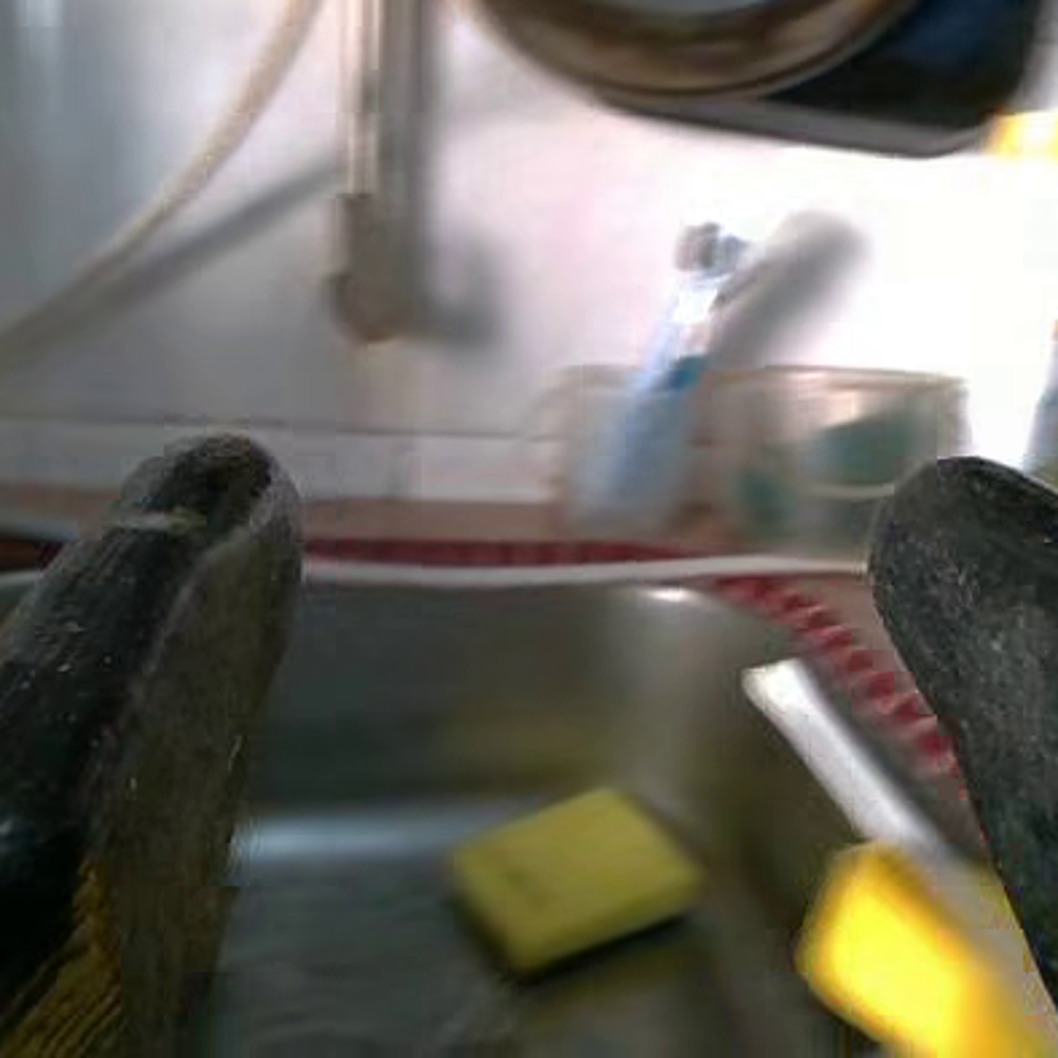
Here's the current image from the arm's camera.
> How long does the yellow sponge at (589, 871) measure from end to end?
I'd guess 10.2 cm.
